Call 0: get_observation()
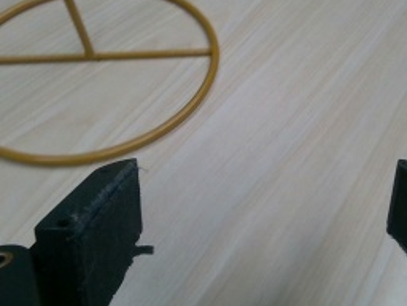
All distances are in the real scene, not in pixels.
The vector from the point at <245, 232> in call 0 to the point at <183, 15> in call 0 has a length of 162 millimetres.
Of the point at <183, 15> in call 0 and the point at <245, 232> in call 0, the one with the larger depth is the point at <183, 15> in call 0.
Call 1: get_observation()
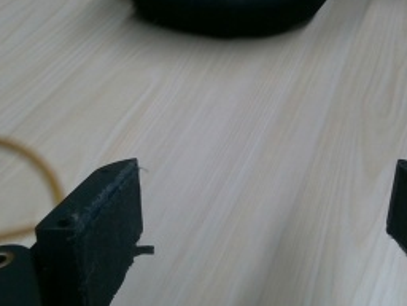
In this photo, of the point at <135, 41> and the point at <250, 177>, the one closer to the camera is the point at <250, 177>.
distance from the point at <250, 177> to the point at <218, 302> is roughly 71 millimetres
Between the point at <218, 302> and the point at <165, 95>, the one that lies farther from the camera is the point at <165, 95>.
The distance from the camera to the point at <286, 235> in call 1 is 177 millimetres.
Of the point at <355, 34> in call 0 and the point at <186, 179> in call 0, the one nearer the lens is the point at <186, 179> in call 0.
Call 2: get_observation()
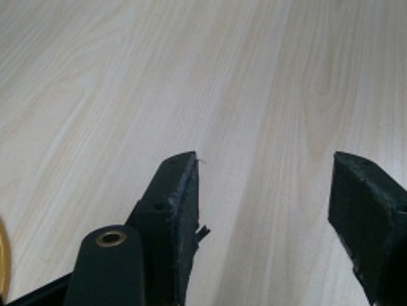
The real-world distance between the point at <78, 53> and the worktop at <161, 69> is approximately 66 millimetres.
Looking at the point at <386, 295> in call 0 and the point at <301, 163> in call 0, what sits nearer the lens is the point at <386, 295> in call 0.
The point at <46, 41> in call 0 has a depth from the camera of 233 millimetres.
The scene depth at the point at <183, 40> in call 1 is 279 millimetres.
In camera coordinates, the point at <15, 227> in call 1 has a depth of 191 millimetres.
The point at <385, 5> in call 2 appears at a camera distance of 278 millimetres.
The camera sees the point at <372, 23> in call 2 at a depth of 266 millimetres.
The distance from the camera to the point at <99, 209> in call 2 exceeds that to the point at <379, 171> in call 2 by 107 millimetres.
